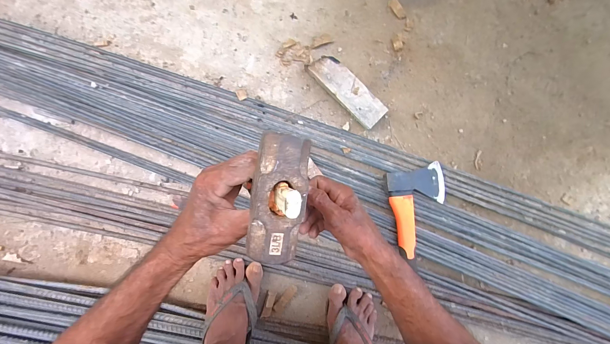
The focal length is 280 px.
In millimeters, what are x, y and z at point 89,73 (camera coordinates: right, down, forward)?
(-464, -213, 593)

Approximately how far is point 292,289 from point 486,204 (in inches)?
18.24

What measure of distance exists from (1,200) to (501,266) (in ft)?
3.510

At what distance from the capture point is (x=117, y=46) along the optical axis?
610mm

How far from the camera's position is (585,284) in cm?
61.7

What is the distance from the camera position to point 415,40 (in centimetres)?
60.4

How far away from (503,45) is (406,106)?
28.6cm

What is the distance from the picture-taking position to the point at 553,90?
64.4cm

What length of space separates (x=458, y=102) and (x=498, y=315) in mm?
478

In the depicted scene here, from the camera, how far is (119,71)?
59.2 centimetres

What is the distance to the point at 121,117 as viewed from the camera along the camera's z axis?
0.584 m

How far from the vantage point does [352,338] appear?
1.715ft

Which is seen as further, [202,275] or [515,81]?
[515,81]

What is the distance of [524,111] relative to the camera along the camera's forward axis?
0.633 meters

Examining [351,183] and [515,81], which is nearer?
[351,183]

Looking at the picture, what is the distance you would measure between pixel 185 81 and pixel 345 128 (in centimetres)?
36.5

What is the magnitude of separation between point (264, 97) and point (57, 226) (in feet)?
1.708

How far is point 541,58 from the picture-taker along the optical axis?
0.640 meters

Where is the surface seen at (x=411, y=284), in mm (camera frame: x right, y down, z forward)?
(132, 139, 340)

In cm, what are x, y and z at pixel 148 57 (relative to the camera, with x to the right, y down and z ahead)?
(-34.6, -25.3, 60.7)
